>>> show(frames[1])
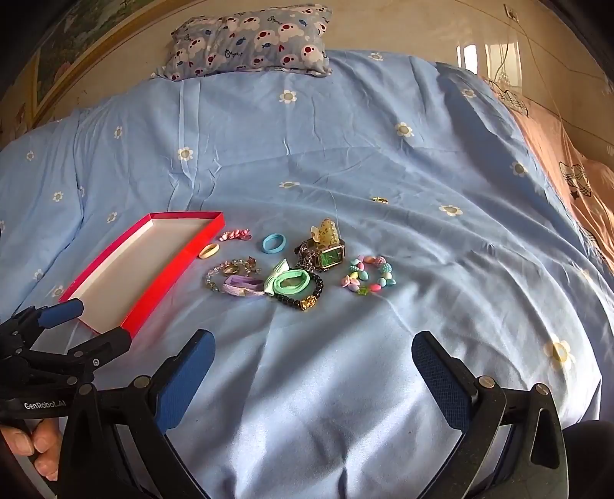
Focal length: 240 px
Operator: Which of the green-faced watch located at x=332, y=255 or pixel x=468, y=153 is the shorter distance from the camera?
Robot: The green-faced watch located at x=332, y=255 is closer to the camera.
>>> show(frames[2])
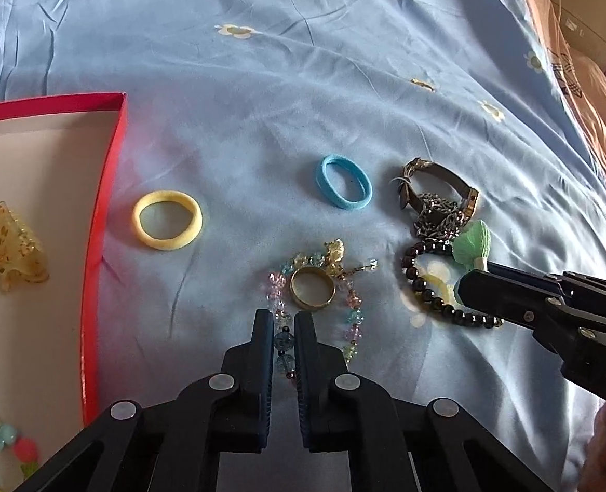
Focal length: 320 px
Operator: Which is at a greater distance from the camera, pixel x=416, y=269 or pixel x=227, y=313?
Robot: The more distant is pixel x=416, y=269.
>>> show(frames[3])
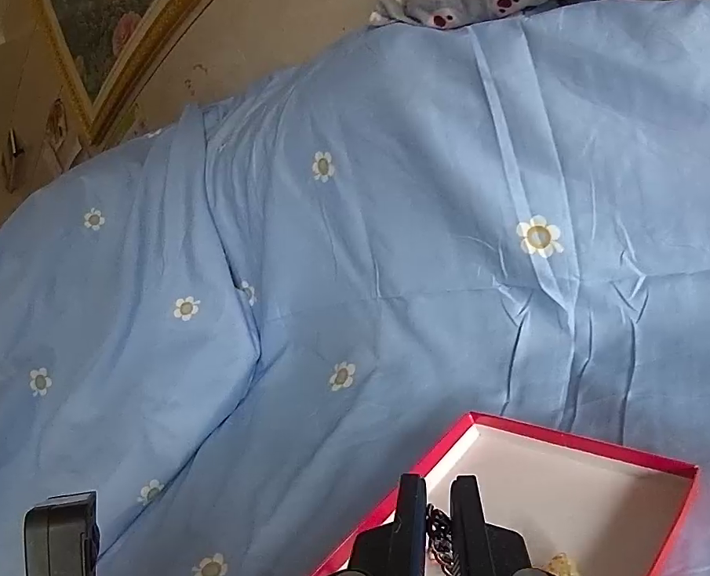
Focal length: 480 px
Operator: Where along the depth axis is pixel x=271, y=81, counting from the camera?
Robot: Depth: 36.1 in.
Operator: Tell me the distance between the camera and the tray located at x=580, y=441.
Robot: I'd estimate 12.6 in.
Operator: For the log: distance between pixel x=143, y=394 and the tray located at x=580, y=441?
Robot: About 26.2 in apart.
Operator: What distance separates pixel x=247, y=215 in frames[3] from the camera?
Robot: Looks like 32.4 in.
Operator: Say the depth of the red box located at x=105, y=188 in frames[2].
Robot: It's about 5.5 in away.
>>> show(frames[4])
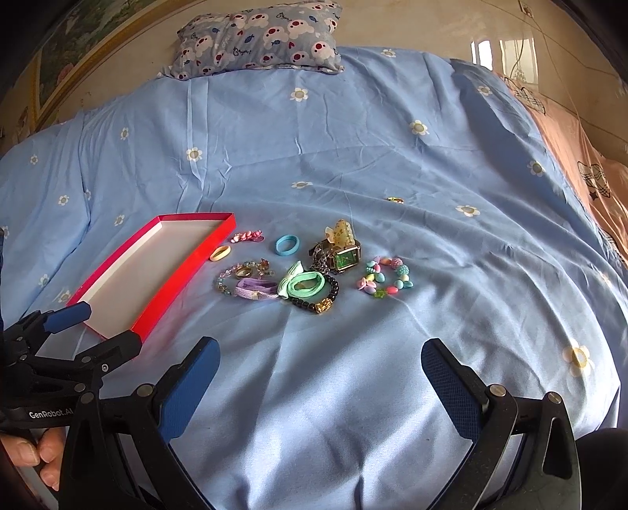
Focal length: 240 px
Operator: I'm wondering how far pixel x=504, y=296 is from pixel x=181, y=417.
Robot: That's roughly 11.1 in.
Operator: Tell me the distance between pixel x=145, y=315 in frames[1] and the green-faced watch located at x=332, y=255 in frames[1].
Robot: Somewhere around 9.6 in.
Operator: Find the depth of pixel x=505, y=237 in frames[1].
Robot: 10.9 in, roughly.
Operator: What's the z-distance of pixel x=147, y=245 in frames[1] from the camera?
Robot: 14.8 in.
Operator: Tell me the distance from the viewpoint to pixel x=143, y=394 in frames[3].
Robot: The camera is 28.8 in from pixel x=143, y=394 in frames[3].
